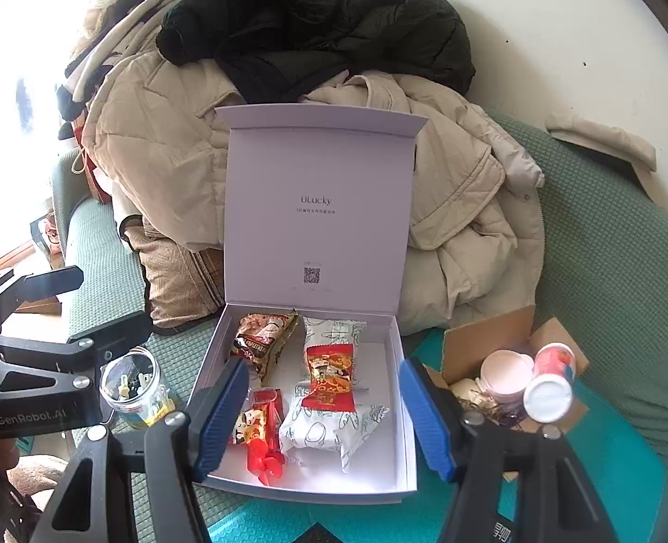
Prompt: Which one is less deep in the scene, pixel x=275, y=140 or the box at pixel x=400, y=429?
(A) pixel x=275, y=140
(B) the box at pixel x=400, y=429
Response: B

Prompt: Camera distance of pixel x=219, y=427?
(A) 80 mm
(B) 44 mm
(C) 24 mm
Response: A

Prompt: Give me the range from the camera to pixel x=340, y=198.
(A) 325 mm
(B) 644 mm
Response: A

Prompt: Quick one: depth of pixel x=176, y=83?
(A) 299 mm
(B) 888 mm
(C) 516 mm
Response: A

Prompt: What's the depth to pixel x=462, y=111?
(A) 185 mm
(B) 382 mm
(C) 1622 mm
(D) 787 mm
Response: B

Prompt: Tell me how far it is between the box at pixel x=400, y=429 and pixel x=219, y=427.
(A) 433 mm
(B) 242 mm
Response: B

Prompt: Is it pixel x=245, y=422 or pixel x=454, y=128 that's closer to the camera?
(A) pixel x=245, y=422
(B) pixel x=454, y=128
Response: A

